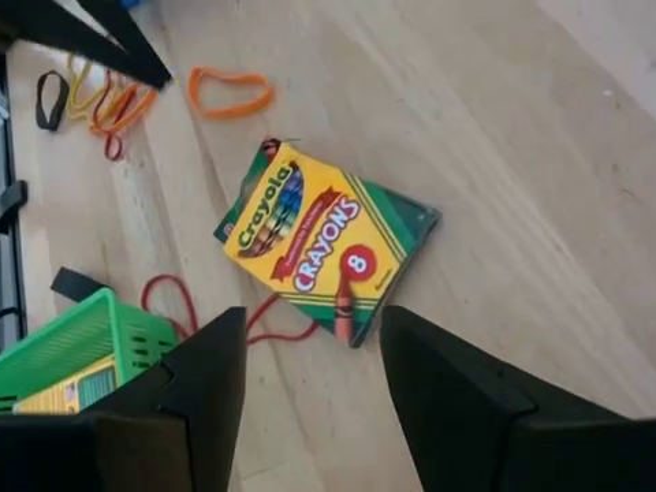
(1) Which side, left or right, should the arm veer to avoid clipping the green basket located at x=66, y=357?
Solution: Right
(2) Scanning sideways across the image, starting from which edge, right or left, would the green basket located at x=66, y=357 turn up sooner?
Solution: Left
